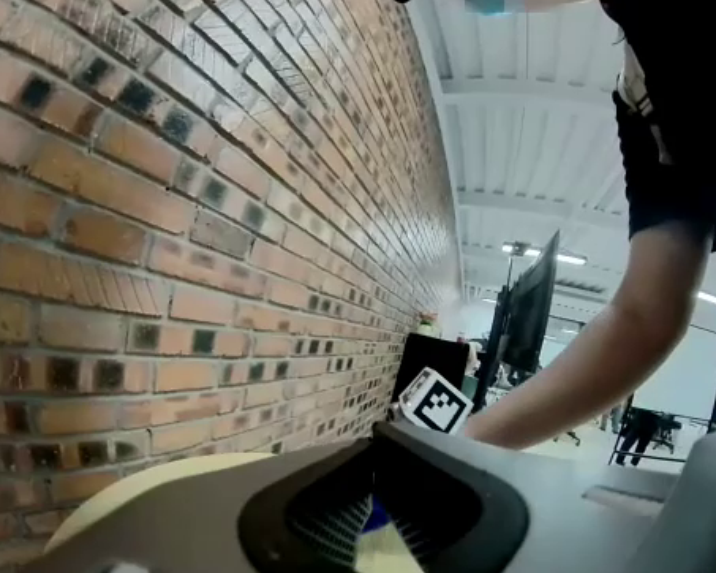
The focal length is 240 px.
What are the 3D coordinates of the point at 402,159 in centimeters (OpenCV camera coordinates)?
(19.3, -57.9, 101.2)

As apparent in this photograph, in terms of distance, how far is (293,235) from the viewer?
53.4cm

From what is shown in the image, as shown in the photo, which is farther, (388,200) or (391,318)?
(391,318)

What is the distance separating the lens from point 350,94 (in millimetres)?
604

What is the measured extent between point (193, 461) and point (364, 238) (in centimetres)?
77.0

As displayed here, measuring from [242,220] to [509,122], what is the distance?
236.6 cm

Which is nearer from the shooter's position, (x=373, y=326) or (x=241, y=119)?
(x=241, y=119)

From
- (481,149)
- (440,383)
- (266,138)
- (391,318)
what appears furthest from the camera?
(481,149)

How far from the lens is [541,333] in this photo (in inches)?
35.31

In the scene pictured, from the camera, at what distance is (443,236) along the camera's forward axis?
2.15 meters

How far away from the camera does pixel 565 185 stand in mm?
2057

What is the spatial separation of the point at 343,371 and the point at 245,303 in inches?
20.40

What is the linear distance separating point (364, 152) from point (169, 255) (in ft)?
2.11

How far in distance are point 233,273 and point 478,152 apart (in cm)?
266.3

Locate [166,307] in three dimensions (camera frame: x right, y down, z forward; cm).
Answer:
(-29.1, 2.7, 31.1)

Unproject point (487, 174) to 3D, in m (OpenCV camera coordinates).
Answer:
(1.473, -1.323, 2.438)

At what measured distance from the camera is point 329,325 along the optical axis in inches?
28.30

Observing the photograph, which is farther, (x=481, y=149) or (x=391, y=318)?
(x=481, y=149)

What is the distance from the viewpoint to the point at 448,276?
2.88m

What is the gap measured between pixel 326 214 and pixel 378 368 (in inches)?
33.40

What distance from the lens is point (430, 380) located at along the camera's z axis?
255 millimetres

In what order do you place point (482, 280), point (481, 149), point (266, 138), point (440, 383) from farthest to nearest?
point (482, 280), point (481, 149), point (266, 138), point (440, 383)

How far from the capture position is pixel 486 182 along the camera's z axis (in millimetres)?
2590
